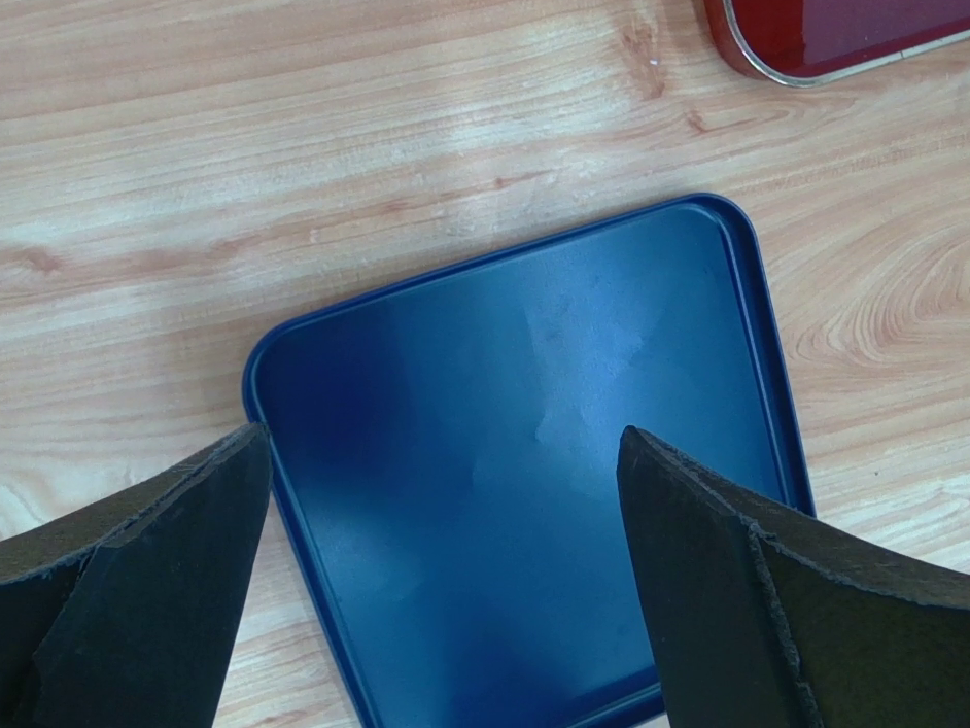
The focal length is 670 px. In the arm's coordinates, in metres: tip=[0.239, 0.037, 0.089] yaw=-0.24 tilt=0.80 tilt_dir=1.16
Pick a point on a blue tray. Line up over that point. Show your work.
Blue tray: pixel (449, 394)
Spot straight below the gripper: (404, 397)
Offset right in the picture ≈ 0.016 m
Offset up in the picture ≈ 0.000 m
Picture right, in the arm's axes = (cos(yaw), sin(yaw)) = (cos(-0.24), sin(-0.24)) = (0.971, -0.238)
Picture up, in the arm's axes = (-sin(yaw), cos(yaw)) = (0.238, 0.971)
Move = offset right × picture right + offset up × picture up = 0.016 × (0.971, -0.238) + 0.000 × (0.238, 0.971) = (0.016, -0.004) m
Goal = tip + move = (0.239, 0.037) + (0.016, -0.004) = (0.255, 0.033) m
Length of the move = √(0.016² + (-0.004)²) = 0.016 m
Lined up to begin with (within 0.02 m)? 0.016 < 0.02, so yes
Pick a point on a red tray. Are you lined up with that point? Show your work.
Red tray: pixel (801, 36)
Spot straight below the gripper: (404, 397)
Offset right in the picture ≈ 0.143 m
Offset up in the picture ≈ 0.130 m
Picture right, in the arm's axes = (cos(yaw), sin(yaw)) = (cos(-0.24), sin(-0.24)) = (0.971, -0.238)
Picture up, in the arm's axes = (-sin(yaw), cos(yaw)) = (0.238, 0.971)
Move = offset right × picture right + offset up × picture up = 0.143 × (0.971, -0.238) + 0.130 × (0.238, 0.971) = (0.170, 0.092) m
Goal = tip + move = (0.239, 0.037) + (0.170, 0.092) = (0.409, 0.129) m
Length of the move = √(0.170² + 0.092²) = 0.193 m
Lined up (within 0.02 m)? 0.193 ≥ 0.02, so no
